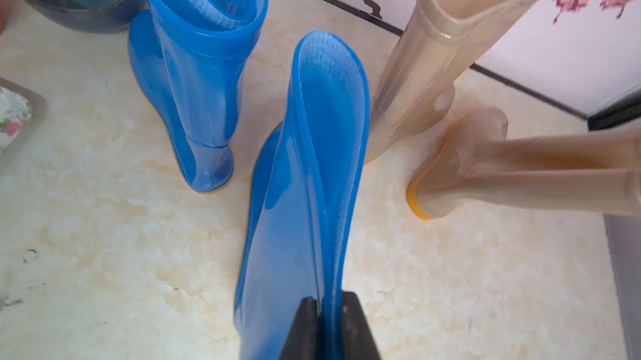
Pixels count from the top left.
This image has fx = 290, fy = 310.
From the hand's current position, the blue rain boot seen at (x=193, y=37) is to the left.
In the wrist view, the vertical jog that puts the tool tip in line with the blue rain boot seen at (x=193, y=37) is 0.073 m up.
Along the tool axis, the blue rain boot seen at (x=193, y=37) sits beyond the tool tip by 0.065 m.
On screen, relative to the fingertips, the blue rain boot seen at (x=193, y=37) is higher.
